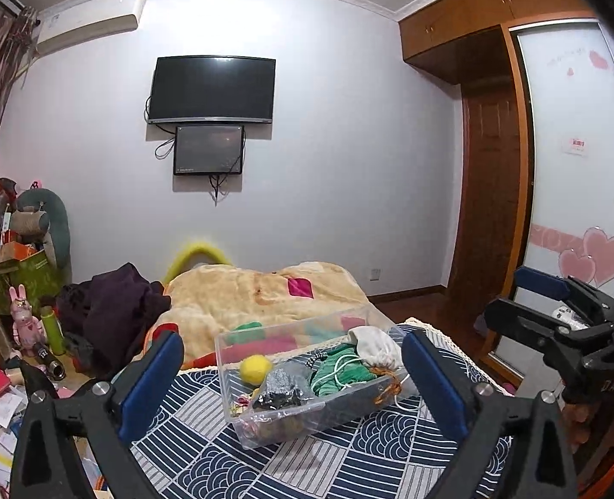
Operator: Does the spot at pixel (x=273, y=99) lie farther from the camera than the beige blanket near (x=249, y=293)? (Y/N)
Not visible? Then just say "missing".
Robot: Y.
Operator: Give the range difference of the spot at pixel (x=367, y=88) relative to the yellow ball near (x=255, y=369). (Unit: cm)
Not visible? Then just say "missing".
Robot: 130.6cm.
Operator: Can you see the TV? (Y/N)
Robot: Y.
Operator: Is the spot at pixel (x=434, y=248) at a shallower depth than the green cloth near (x=338, y=371)? (Y/N)
Not visible? Then just say "missing".
Robot: N.
